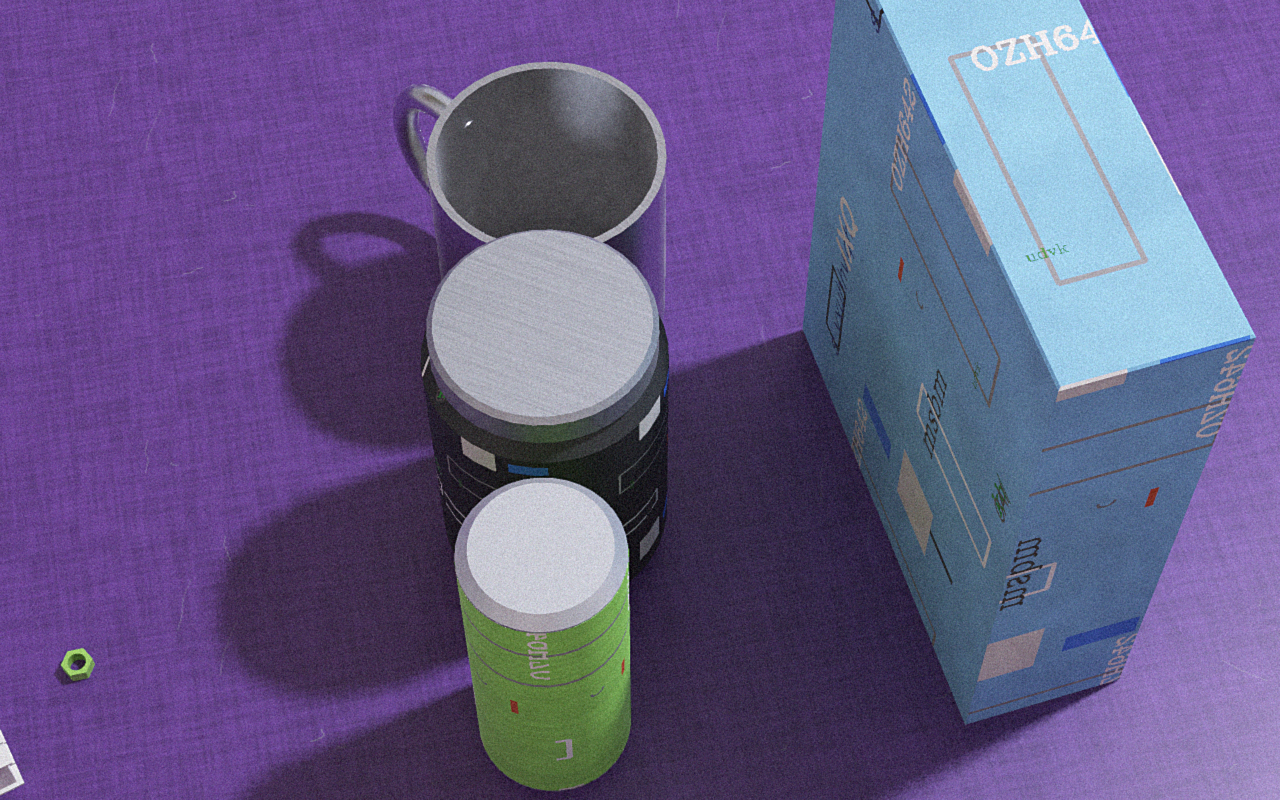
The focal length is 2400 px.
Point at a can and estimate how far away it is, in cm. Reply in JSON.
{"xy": [547, 630], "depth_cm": 71.9}
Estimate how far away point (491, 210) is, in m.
0.933
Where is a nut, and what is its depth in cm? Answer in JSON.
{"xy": [74, 657], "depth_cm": 85.5}
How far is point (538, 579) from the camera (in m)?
0.723
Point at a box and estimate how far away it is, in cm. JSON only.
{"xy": [1013, 333], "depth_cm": 67.5}
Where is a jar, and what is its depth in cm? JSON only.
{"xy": [549, 379], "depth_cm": 76.3}
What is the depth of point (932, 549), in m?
0.824
